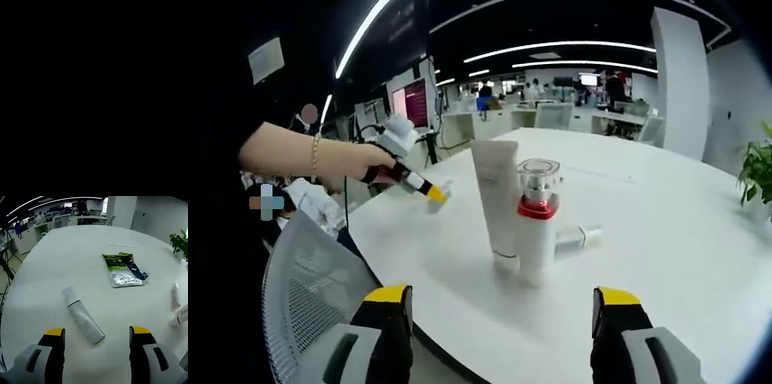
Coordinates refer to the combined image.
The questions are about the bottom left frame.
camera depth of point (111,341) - 13.9 centimetres
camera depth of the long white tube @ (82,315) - 14.2 centimetres
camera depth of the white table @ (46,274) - 23.5 centimetres
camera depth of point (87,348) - 12.9 centimetres
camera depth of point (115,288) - 21.3 centimetres
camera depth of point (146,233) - 204.0 centimetres
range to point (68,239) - 41.0 centimetres
